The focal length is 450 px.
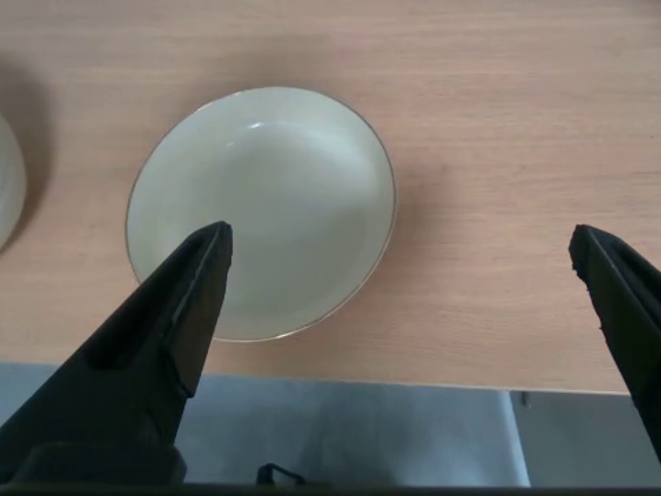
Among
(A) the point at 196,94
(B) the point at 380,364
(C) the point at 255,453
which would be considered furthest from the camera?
(C) the point at 255,453

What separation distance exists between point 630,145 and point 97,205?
316 mm

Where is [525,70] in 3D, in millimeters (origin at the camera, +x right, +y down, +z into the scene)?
(123, -112, 275)

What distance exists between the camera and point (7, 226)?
26.3cm

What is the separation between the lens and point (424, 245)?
242 mm

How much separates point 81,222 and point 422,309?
0.205 m

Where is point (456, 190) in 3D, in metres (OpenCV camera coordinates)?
(0.072, -0.033, 0.252)

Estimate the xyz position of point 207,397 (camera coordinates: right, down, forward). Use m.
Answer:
(-0.265, 0.325, 1.010)

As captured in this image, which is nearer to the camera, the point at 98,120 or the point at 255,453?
the point at 98,120

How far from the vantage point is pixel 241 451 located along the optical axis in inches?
38.08

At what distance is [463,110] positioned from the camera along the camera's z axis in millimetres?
271

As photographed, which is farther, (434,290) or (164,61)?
(164,61)

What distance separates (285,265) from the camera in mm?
248

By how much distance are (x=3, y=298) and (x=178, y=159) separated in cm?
12.3

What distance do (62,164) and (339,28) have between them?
0.200 meters

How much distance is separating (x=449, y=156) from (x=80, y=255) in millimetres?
220

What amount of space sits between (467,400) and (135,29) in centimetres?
84.0

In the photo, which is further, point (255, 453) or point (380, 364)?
point (255, 453)

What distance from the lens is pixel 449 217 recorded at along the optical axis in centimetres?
24.6

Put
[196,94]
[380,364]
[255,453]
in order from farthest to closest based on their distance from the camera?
1. [255,453]
2. [196,94]
3. [380,364]

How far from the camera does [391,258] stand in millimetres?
243

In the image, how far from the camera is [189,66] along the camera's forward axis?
315 mm

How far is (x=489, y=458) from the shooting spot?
0.863m
